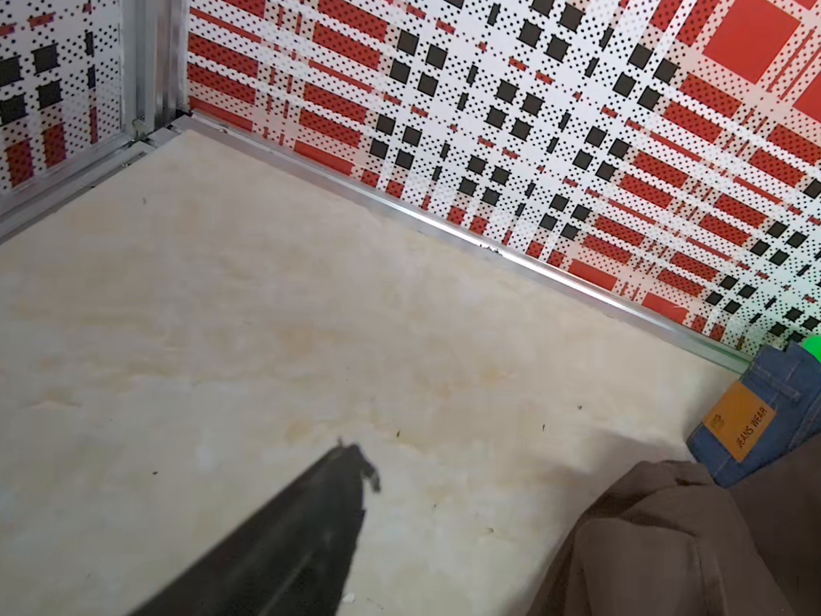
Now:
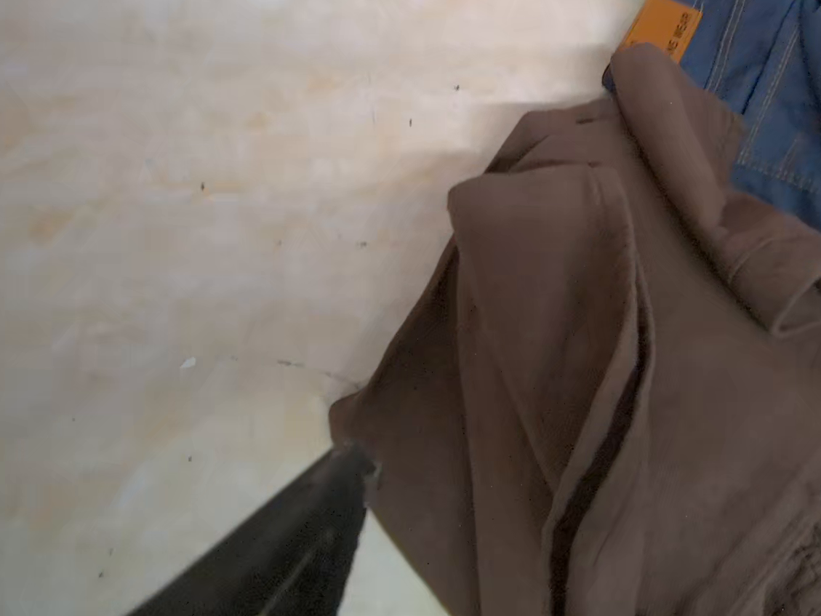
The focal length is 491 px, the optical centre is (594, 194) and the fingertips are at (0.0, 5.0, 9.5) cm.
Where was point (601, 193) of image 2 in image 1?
[701, 568]
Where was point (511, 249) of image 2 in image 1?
[634, 601]
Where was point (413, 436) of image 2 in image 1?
out of view
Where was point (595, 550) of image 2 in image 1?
out of view
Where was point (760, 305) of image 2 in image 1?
out of view
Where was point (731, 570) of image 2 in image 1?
out of view
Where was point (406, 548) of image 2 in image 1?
out of view
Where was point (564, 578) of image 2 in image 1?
out of view
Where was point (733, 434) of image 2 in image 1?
out of view
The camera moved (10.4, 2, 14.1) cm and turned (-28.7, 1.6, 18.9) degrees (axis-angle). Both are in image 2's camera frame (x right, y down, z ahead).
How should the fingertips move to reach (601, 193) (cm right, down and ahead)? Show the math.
Same point in image 1: (701, 568)
Lens distortion: small
Without the rotation = (701, 568) rotated by (28.7, -1.6, -18.9) degrees = (726, 231)
Shift in x = 726 - 601 = 125 px
Pixels from centre = 726 - 594 = 132 px
Depth = (focal length × move right - pixels from centre × move ahead) / shift = (491 × 10.4 - 132 × 14.1) / 125 = (5106.4 - 1861.2) / 125 = 3245.2 / 125 = 26.0 cm
Right of the camera = (x - centre x) × depth / focal length = (601 - 594) × 26.0 / 491 = 0.4 cm
Down from the camera = (y - centre y) × depth / focal length = (193 - 194) × 26.0 / 491 = -0.1 cm
Offset = (right, down, depth) - fingertips = (0.4, -0.1, 26.0) - (0.0, 5.0, 9.5) = (0.4, -5.1, 16.5) cm
Between the fingers? no
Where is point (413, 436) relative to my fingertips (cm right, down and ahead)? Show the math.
Same point in image 1: out of view, so can't triangulate
Depth by eye ≈ 24.7 cm
Right of the camera ≈ -9.1 cm
Down from the camera ≈ 11.4 cm
Offset = (right, down, depth) - fingertips = (-9.1, 11.4, 24.7) - (0.0, 5.0, 9.5) = (-9.1, 6.4, 15.2) cm
Between the fingers? no
